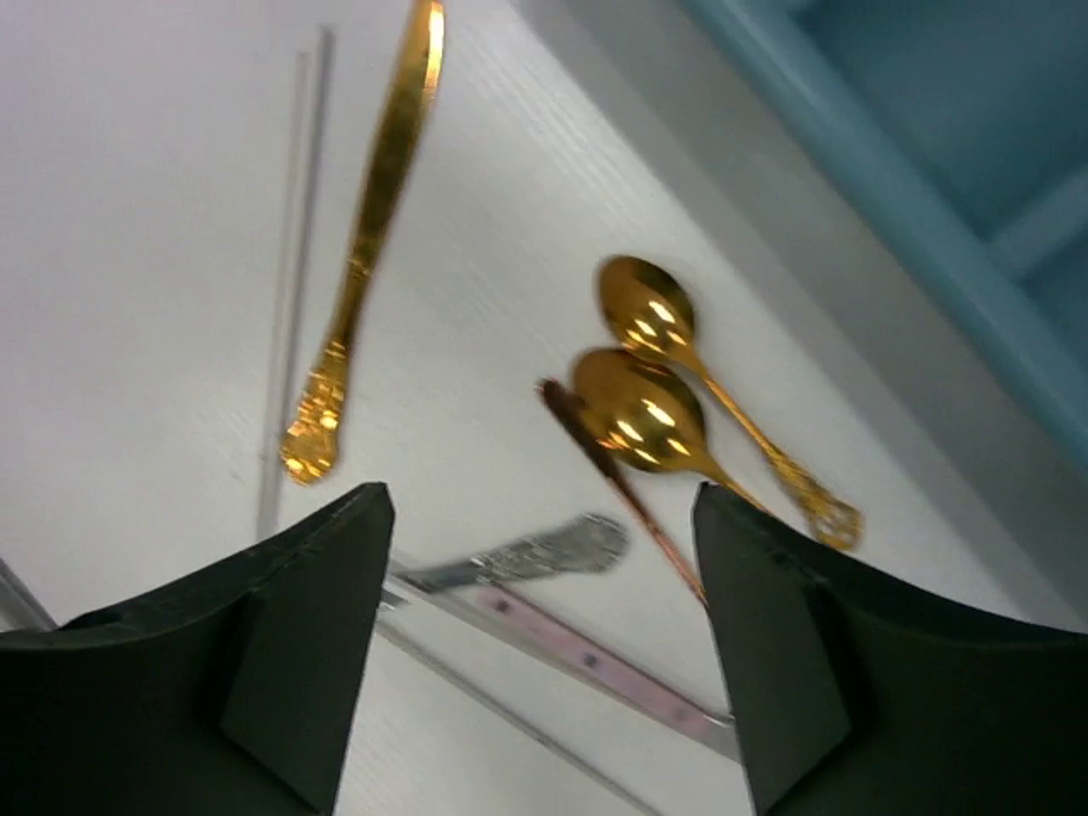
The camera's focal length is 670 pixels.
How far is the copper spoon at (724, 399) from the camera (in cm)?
28.9
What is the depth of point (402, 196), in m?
0.298
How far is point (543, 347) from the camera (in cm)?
29.6
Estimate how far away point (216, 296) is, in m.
0.309
